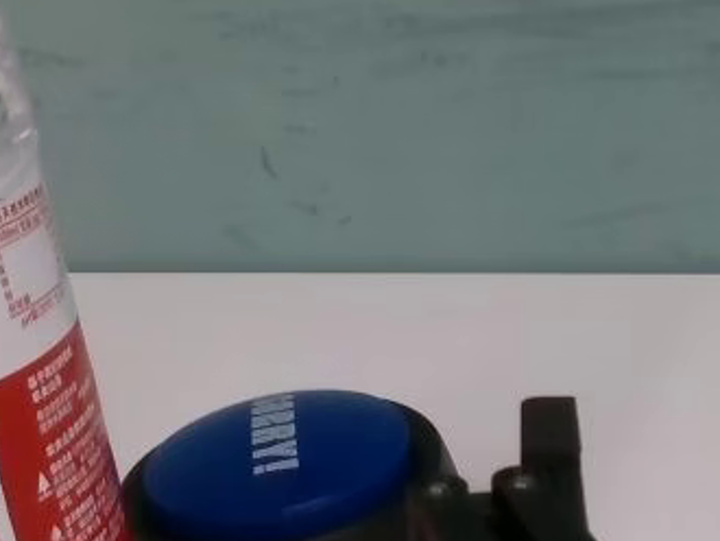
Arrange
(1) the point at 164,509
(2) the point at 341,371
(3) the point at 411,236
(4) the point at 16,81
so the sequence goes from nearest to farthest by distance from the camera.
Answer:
(4) the point at 16,81, (1) the point at 164,509, (2) the point at 341,371, (3) the point at 411,236

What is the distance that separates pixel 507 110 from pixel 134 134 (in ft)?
0.538

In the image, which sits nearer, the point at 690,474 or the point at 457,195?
the point at 690,474

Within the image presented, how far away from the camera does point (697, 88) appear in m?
0.470

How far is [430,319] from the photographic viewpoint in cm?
48.9

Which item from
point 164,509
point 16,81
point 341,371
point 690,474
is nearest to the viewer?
point 16,81

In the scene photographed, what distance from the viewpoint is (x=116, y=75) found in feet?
1.839

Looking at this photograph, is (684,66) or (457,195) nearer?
(684,66)

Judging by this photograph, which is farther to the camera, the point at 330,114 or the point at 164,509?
the point at 330,114

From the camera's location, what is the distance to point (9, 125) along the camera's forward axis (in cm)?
24.5

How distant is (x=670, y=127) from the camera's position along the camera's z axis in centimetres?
47.9

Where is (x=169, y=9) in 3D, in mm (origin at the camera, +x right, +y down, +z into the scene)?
(-76, -105, 540)

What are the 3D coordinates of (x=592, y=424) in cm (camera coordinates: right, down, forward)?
(6.9, 4.6, 39.1)

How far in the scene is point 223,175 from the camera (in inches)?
22.02

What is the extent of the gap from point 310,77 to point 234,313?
0.098m

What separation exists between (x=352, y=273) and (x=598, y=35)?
0.145 metres

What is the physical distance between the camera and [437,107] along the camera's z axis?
51.2 cm

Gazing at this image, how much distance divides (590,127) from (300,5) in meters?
0.123

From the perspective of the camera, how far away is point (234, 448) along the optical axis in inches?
12.71

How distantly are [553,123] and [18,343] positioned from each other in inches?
11.52

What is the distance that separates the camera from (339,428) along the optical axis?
326 millimetres

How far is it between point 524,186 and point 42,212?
284mm

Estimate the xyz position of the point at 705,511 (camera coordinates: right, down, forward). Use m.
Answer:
(0.089, 0.063, 0.337)
